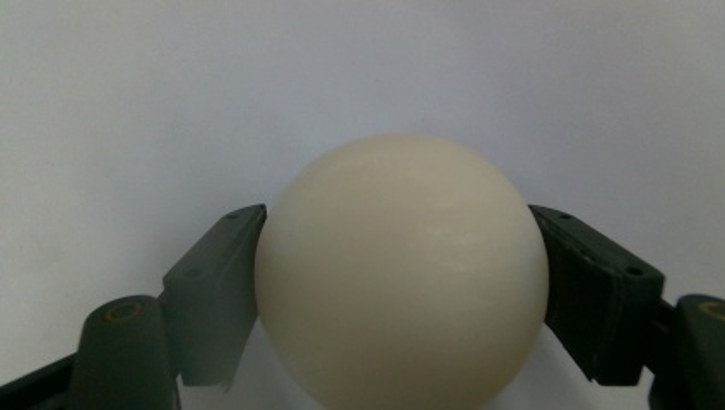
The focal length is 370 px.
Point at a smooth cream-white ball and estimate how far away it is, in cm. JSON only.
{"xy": [404, 274], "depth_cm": 7.1}
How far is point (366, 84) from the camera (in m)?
0.119
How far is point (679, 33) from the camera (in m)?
0.117
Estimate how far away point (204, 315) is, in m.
0.066
